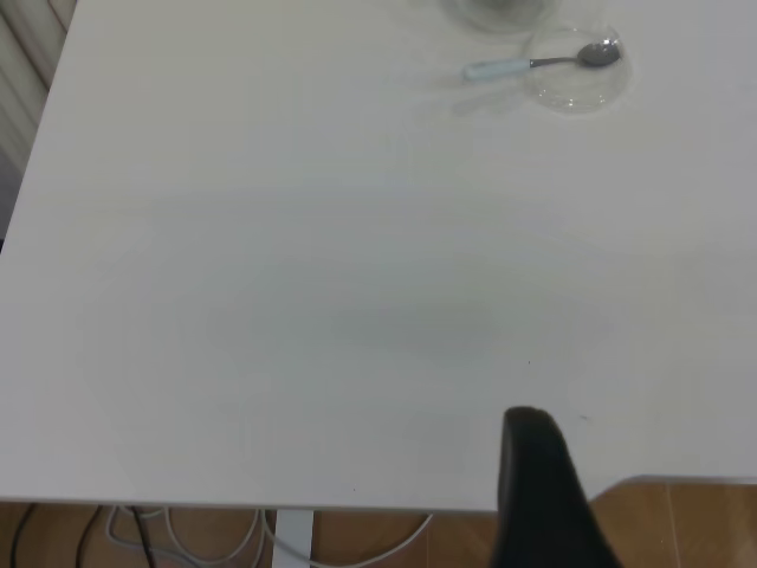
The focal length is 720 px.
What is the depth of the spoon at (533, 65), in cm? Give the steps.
Actual size ≈ 12.6 cm
Edges: (464, 78), (619, 50)
Size in the image = √((619 - 464)² + (78 - 50)²) = 158 px
Distance = focal length × actual size / size in the image = 720 × 12.6 / 158 = 57.4 cm
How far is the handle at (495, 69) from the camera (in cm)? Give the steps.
Actual size ≈ 5.5 cm
Edges: (462, 73), (531, 66)
Size in the image = √((531 - 462)² + (73 - 66)²) = 69 px
Distance = focal length × actual size / size in the image = 720 × 5.5 / 69 = 57.4 cm
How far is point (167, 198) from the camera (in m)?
0.544
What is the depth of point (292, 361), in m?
0.484
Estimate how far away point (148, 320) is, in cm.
50.2
